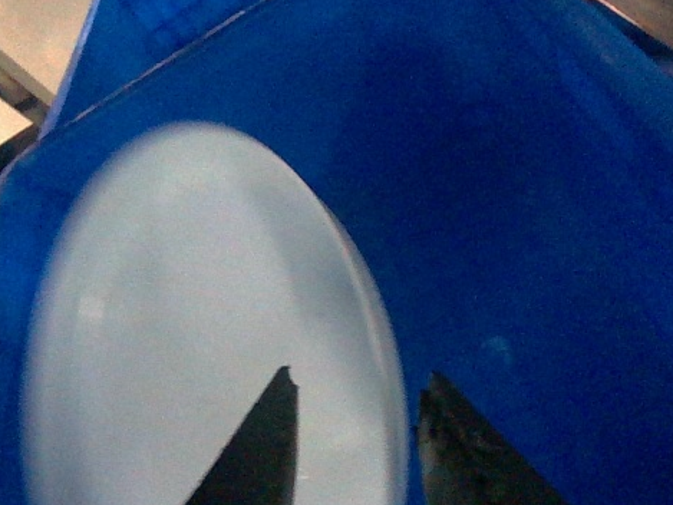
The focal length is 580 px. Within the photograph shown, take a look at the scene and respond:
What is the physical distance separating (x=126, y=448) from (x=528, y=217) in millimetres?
267

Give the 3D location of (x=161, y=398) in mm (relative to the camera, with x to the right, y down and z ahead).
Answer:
(-68, 57, 221)

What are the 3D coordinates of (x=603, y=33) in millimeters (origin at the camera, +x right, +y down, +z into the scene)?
(94, -77, 208)

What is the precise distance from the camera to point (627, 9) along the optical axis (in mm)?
536

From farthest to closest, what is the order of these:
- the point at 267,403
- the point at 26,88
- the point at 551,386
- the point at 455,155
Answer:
the point at 26,88
the point at 455,155
the point at 551,386
the point at 267,403

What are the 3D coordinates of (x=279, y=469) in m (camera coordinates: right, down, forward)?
(-0.007, 0.028, 0.074)

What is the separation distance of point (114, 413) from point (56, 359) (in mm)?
44

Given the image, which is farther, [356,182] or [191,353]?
[356,182]

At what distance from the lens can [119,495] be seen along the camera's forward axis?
0.216 metres

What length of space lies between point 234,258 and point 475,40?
235 mm

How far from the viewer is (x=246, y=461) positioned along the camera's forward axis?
74 millimetres

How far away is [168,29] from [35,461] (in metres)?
0.645

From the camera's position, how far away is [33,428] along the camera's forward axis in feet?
0.828

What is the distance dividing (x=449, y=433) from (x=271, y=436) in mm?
25

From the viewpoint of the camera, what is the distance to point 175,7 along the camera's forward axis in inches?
29.33

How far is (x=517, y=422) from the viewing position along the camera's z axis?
0.308 metres

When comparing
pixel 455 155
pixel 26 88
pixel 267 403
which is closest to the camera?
pixel 267 403

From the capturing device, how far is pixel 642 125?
191 mm

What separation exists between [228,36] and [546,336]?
0.840 ft

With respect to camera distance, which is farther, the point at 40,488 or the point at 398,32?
the point at 398,32

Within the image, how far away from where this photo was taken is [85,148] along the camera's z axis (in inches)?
15.05

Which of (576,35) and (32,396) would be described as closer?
(576,35)

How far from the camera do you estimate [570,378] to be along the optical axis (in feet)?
1.015
